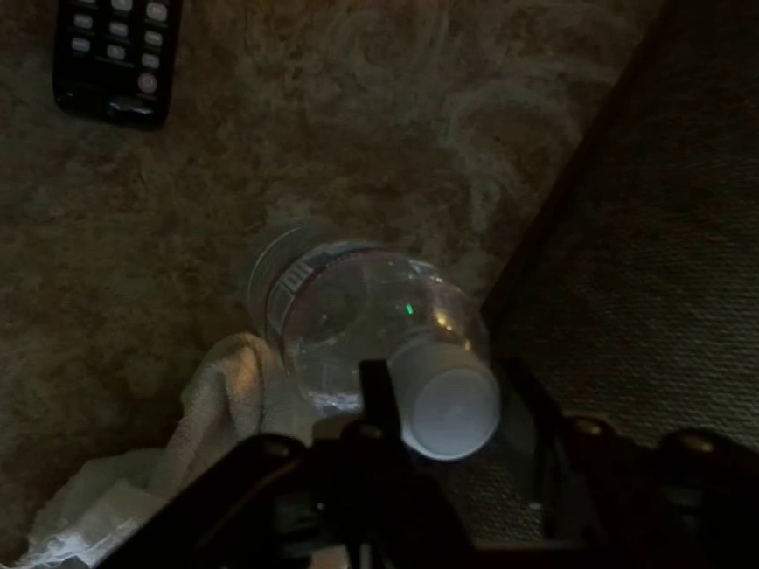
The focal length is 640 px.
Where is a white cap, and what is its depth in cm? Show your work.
Pixel: (448, 390)
Edge pixels: (438, 343), (458, 458)
Span in the image = √((458 − 438)² + (458 − 343)²) = 117 px
True span ≈ 2.9 cm
Distance from the camera = focal length × true span / span in the image = 640 × 2.9 / 117 = 15.9 cm
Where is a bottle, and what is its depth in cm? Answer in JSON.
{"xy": [350, 302], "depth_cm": 19.5}
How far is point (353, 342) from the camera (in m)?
0.188
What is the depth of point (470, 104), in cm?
34.6
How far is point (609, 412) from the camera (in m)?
0.292
